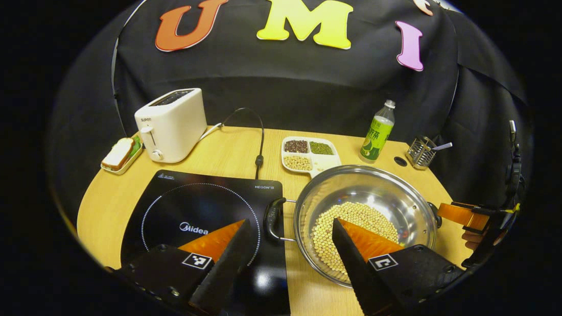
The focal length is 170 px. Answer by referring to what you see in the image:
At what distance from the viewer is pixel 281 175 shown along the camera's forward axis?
365 mm

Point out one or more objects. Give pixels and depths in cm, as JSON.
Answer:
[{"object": "steel pot", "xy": [367, 217], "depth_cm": 24.7}, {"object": "induction cooktop", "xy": [201, 212], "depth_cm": 21.6}]

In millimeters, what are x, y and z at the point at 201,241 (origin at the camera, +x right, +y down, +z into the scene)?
(-62, 71, 98)

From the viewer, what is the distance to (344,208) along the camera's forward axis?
0.266 meters

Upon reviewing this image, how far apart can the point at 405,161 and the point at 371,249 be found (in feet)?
1.613

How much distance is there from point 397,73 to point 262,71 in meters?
0.549

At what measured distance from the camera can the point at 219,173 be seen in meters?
0.352

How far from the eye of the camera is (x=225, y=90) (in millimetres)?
526

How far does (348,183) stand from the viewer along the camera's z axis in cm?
27.9

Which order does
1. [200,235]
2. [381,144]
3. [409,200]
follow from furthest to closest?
[381,144]
[409,200]
[200,235]

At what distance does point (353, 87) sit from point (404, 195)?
19.51 inches

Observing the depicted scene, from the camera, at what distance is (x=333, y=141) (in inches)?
19.39

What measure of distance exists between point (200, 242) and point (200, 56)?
631 mm

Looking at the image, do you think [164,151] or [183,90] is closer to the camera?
[164,151]

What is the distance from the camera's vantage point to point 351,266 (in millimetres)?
80

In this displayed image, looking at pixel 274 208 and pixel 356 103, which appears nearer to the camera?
pixel 274 208

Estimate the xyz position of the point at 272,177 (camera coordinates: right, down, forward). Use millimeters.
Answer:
(-19, 49, 357)

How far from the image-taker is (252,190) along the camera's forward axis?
0.268m
